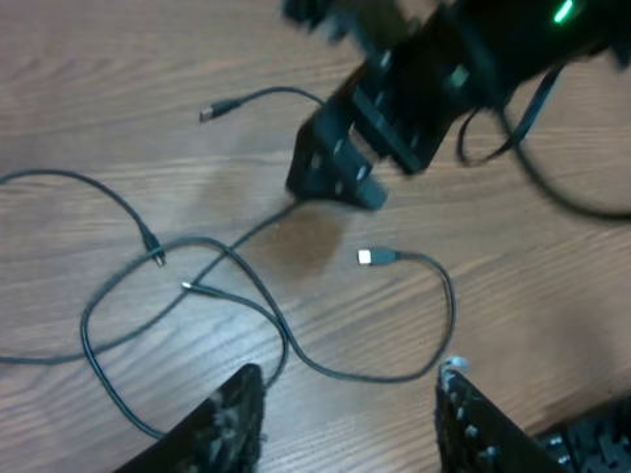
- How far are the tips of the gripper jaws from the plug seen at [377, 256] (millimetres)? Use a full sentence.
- The separation between the fingertips and the plug seen at [377, 256] measures 369 mm.
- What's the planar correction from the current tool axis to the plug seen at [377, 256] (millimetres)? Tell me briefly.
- Move 22 mm right and 151 mm down.
